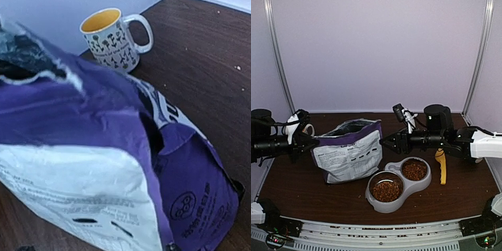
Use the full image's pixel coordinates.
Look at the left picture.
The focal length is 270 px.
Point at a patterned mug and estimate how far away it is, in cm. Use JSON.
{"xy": [113, 37], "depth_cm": 48.4}
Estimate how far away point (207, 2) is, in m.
0.612
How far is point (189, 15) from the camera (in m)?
0.602
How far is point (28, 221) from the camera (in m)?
0.407
